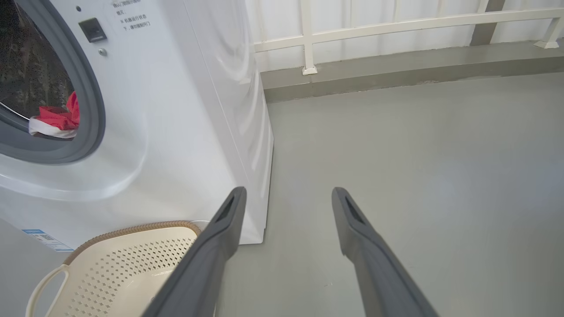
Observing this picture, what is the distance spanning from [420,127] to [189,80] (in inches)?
31.25

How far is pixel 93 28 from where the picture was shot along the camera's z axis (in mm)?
227

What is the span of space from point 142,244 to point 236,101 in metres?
0.369

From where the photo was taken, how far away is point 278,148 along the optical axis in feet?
2.654

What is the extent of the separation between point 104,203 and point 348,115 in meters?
0.845

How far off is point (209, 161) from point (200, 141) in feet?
0.119

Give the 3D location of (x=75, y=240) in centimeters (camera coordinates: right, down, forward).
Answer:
(-51.2, 16.0, 52.6)

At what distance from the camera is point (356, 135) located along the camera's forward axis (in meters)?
0.790

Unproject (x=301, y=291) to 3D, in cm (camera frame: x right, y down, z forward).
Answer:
(4.4, 23.7, 44.5)

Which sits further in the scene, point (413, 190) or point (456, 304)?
point (413, 190)

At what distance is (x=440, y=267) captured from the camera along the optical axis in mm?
433

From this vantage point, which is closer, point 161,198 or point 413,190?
point 161,198

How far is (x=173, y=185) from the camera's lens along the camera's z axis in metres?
0.371

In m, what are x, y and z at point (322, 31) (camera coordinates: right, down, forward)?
(0.206, -0.704, 1.040)

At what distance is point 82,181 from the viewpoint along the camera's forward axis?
39.7 cm

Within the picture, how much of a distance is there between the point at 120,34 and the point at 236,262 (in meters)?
0.464

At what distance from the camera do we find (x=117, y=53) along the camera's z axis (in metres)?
0.243

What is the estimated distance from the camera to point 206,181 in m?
0.362

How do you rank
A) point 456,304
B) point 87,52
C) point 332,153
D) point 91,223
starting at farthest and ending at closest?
point 332,153
point 91,223
point 456,304
point 87,52

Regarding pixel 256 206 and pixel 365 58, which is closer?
pixel 256 206

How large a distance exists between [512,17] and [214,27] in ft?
4.639

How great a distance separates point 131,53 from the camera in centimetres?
22.9

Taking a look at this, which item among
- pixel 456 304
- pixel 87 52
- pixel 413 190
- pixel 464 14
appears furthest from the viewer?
pixel 464 14
